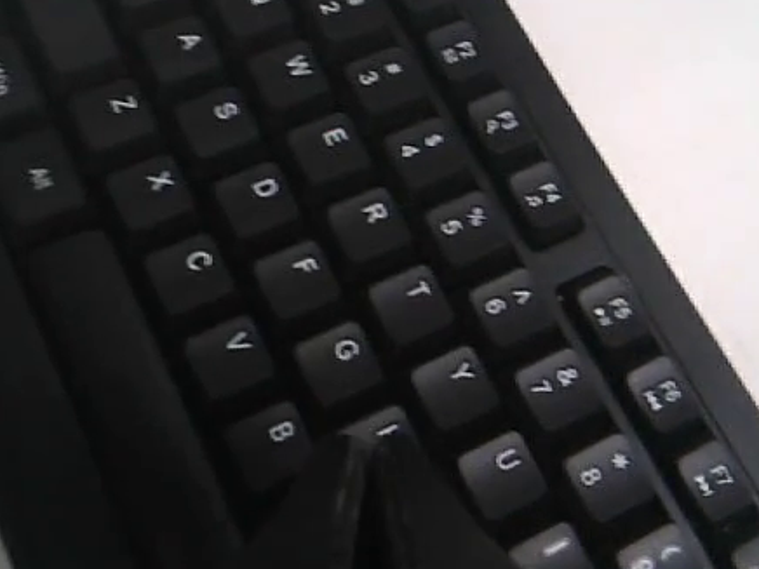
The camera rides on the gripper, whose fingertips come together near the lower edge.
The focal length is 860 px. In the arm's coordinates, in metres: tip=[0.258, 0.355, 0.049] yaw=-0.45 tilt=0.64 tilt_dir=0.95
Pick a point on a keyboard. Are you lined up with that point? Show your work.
Keyboard: at (248, 190)
Where the gripper would land if lowered vertically: (327, 542)
Offset right in the image ≈ -0.019 m
Offset up in the image ≈ 0.071 m
Image right, in the arm's axes = (cos(yaw), sin(yaw)) = (cos(-0.45), sin(-0.45)) = (0.900, -0.435)
Image up, in the arm's axes = (-sin(yaw), cos(yaw)) = (0.435, 0.900)
Move = offset right × image right + offset up × image up = -0.019 × (0.900, -0.435) + 0.071 × (0.435, 0.900) = (0.014, 0.072) m
Goal = tip + move = (0.258, 0.355) + (0.014, 0.072) = (0.272, 0.427) m
Distance to move = √(0.014² + 0.072²) = 0.073 m
Lined up (within 0.02 m)? 0.073 ≥ 0.02, so no
